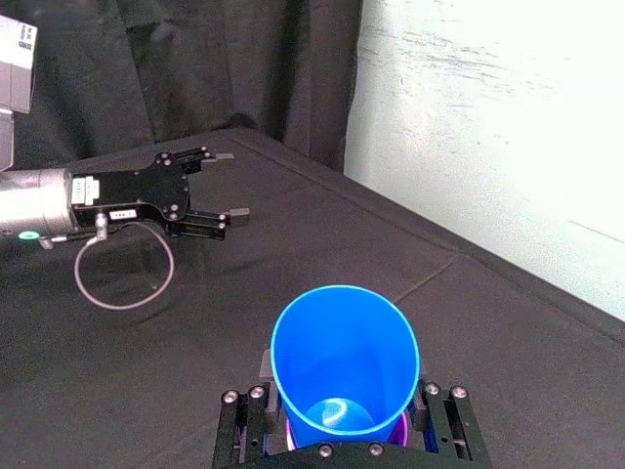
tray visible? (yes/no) no
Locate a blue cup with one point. <344, 362>
